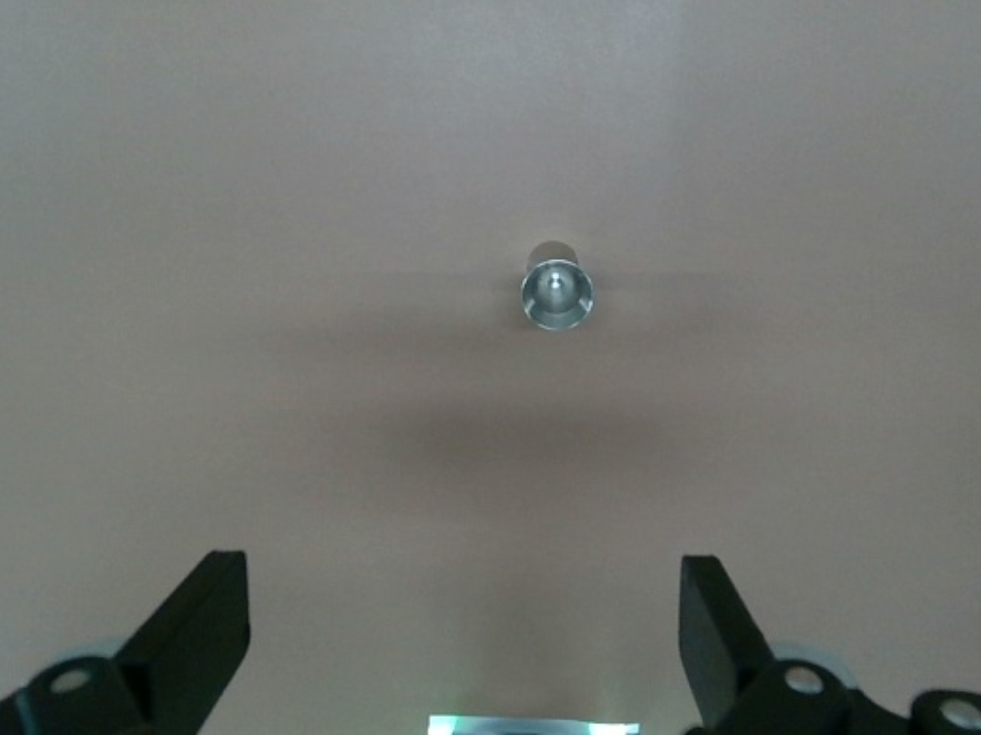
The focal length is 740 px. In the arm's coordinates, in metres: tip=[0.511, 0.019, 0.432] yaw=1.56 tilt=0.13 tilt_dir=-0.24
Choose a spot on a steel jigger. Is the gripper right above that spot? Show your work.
Steel jigger: at (557, 292)
Going straight down, the gripper lands at: (517, 246)
Offset right in the picture ≈ 0.030 m
Offset up in the picture ≈ -0.024 m
Picture right, in the arm's axes = (cos(yaw), sin(yaw)) = (cos(1.56), sin(1.56)) = (0.011, 1.000)
Picture up, in the arm's axes = (-sin(yaw), cos(yaw)) = (-1.000, 0.011)
Move = offset right × picture right + offset up × picture up = 0.030 × (0.011, 1.000) + (-0.024) × (-1.000, 0.011) = (0.024, 0.030) m
Target = tip + move = (0.511, 0.019) + (0.024, 0.030) = (0.535, 0.049) m
Distance to move = √(0.024² + 0.030²) = 0.038 m
Lined up (within 0.02 m)? 0.038 ≥ 0.02, so no
